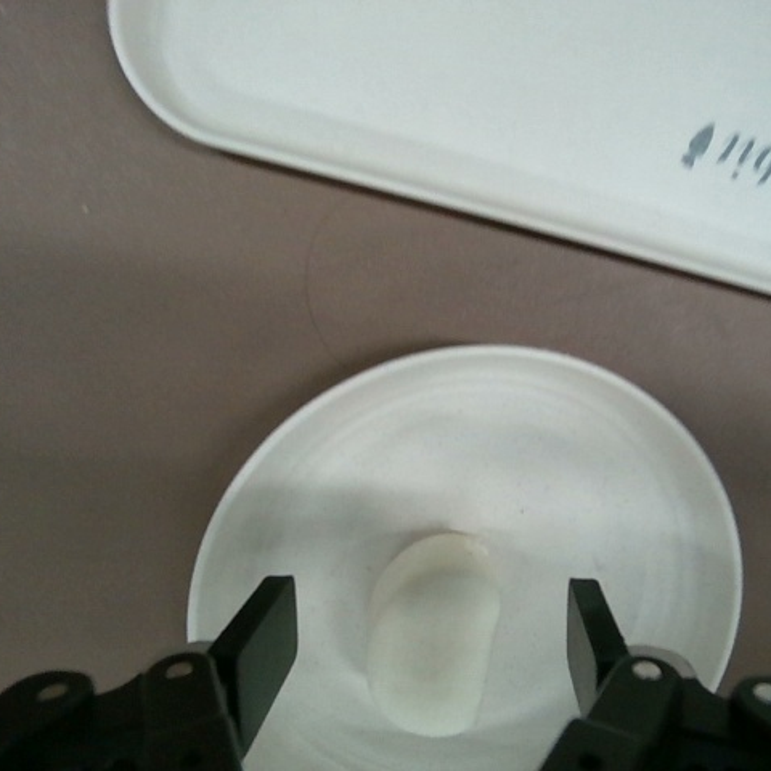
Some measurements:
> Between the small pale bun at (432, 636) and the plate at (625, 466), how far is it (millimetres)?
Approximately 89 millimetres.
> How far does the small pale bun extend at its longest (millimetres)?
Approximately 64 millimetres.
> What does the small pale bun measure across (millimetres)?
Approximately 40 millimetres.
> Is the plate or the small pale bun the nearer one?
The small pale bun.
